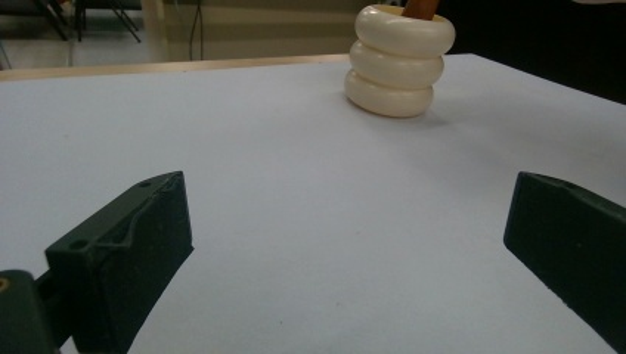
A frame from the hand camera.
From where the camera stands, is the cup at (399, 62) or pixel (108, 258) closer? Pixel (108, 258)
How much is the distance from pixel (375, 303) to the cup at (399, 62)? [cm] 24.5 centimeters
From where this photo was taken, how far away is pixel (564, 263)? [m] 0.071 meters
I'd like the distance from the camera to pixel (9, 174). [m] 0.204 meters
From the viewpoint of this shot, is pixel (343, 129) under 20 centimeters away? No
